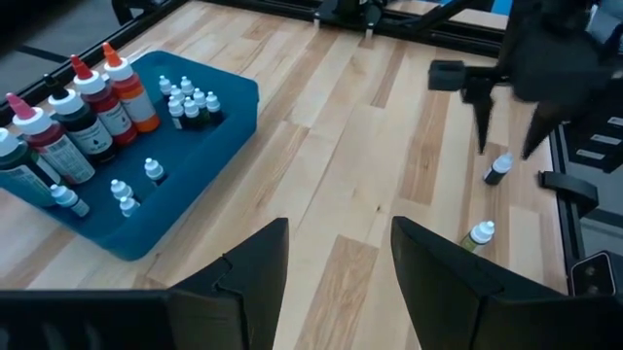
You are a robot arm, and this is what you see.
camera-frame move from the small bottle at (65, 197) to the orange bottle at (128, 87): 1 in to the right, 5 in up and 2 in forward
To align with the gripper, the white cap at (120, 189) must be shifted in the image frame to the right.
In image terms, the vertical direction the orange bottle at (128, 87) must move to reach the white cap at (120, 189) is down.
